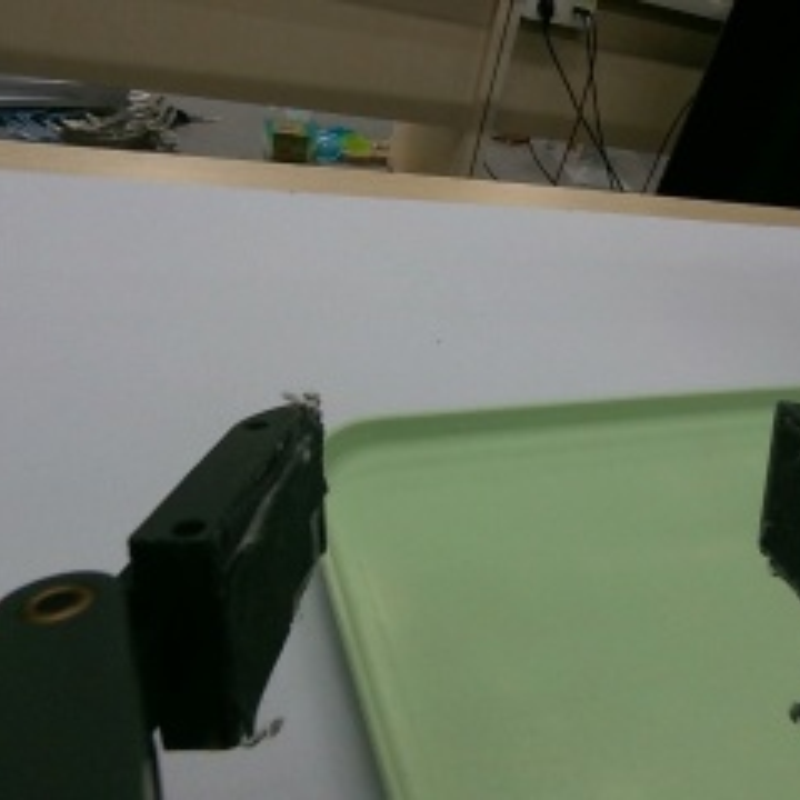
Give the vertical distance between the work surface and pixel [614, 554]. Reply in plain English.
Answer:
Measured up from the work surface, pixel [614, 554] is at 0.0 centimeters.
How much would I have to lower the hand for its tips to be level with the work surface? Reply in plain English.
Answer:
The tool tip's height over the work surface is 11.7 centimeters.
